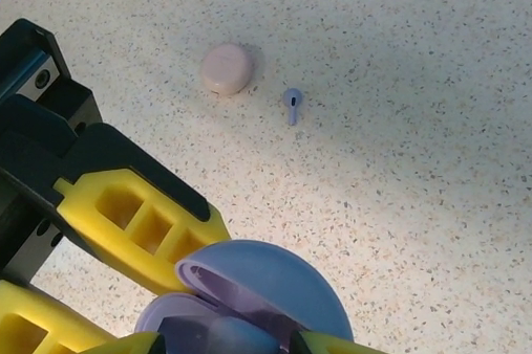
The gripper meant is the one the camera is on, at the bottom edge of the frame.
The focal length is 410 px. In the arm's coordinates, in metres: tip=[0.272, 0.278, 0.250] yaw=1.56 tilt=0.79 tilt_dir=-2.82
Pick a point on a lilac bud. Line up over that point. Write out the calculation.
Lilac bud: at (236, 348)
Where the gripper would land: (230, 350)
Gap right in the picture ~ 0.002 m
Gap up in the picture ~ 0.000 m
Picture right, in the arm's axes = (cos(yaw), sin(yaw)) = (cos(1.56), sin(1.56)) = (0.011, 1.000)
Picture up, in the arm's axes = (-sin(yaw), cos(yaw)) = (-1.000, 0.011)
Move = gap right * picture right + gap up * picture up = 0.002 * (0.011, 1.000) + 0.000 * (-1.000, 0.011) = (0.000, 0.002) m
Target = tip + move = (0.272, 0.278) + (0.000, 0.002) = (0.272, 0.280) m
Length of the move = sqrt(0.000**2 + 0.002**2) = 0.002 m
Already lined up (within 0.02 m)? 0.002 < 0.02, so yes
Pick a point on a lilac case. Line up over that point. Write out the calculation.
Lilac case: at (288, 284)
Where the gripper would land: (230, 350)
Gap right in the picture ~ 0.015 m
Gap up in the picture ~ 0.014 m
Picture right, in the arm's axes = (cos(yaw), sin(yaw)) = (cos(1.56), sin(1.56)) = (0.011, 1.000)
Picture up, in the arm's axes = (-sin(yaw), cos(yaw)) = (-1.000, 0.011)
Move = gap right * picture right + gap up * picture up = 0.015 * (0.011, 1.000) + 0.014 * (-1.000, 0.011) = (-0.014, 0.015) m
Target = tip + move = (0.272, 0.278) + (-0.014, 0.015) = (0.258, 0.293) m
Length of the move = sqrt((-0.014)**2 + 0.015**2) = 0.021 m
Already lined up (within 0.02 m)? 0.021 >= 0.02, so no
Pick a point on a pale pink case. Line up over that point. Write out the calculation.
Pale pink case: at (227, 67)
Where the gripper would land: (230, 350)
Gap right in the picture ~ -0.068 m
Gap up in the picture ~ 0.225 m
Picture right, in the arm's axes = (cos(yaw), sin(yaw)) = (cos(1.56), sin(1.56)) = (0.011, 1.000)
Picture up, in the arm's axes = (-sin(yaw), cos(yaw)) = (-1.000, 0.011)
Move = gap right * picture right + gap up * picture up = -0.068 * (0.011, 1.000) + 0.225 * (-1.000, 0.011) = (-0.226, -0.066) m
Target = tip + move = (0.272, 0.278) + (-0.226, -0.066) = (0.046, 0.212) m
Length of the move = sqrt((-0.226)**2 + (-0.066)**2) = 0.235 m
Already lined up (within 0.02 m)? 0.235 >= 0.02, so no
